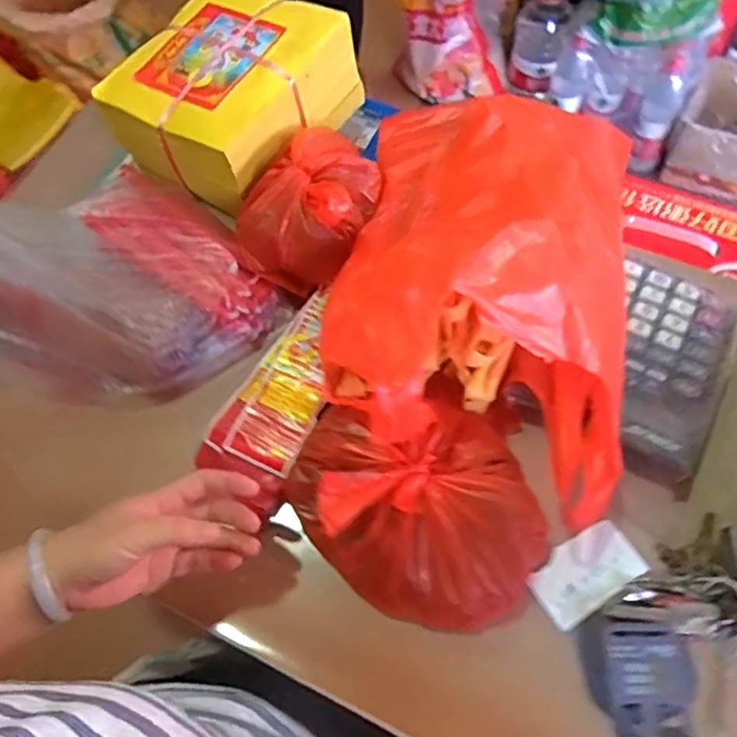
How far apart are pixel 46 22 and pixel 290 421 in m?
1.447

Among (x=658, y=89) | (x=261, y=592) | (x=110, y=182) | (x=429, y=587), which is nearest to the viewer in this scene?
(x=429, y=587)

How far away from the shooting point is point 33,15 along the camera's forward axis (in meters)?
1.507

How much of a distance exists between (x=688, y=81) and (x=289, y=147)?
1.221m

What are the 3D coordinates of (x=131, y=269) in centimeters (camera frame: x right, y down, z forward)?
(-22.3, -9.3, 58.8)

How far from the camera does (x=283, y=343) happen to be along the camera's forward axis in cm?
57.3

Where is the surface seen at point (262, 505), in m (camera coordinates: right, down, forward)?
(-0.088, 0.115, 0.518)

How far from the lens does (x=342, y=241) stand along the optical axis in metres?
0.573

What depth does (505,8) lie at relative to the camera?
1.696 meters

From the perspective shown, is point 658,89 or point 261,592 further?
point 658,89

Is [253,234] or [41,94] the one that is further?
[41,94]

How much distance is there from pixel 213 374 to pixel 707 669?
1.566 ft

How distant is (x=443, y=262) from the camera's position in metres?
0.441

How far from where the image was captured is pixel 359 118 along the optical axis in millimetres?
742

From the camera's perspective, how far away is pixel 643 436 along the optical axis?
19.63 inches

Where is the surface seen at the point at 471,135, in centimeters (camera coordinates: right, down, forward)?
(10.1, -22.9, 61.3)

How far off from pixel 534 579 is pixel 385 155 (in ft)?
1.392

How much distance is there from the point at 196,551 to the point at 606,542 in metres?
0.327

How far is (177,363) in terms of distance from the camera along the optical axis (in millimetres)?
564

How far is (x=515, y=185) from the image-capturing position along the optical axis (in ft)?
1.800

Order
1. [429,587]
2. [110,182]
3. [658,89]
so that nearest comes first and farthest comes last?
[429,587], [110,182], [658,89]

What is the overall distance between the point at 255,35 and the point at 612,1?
108.9cm
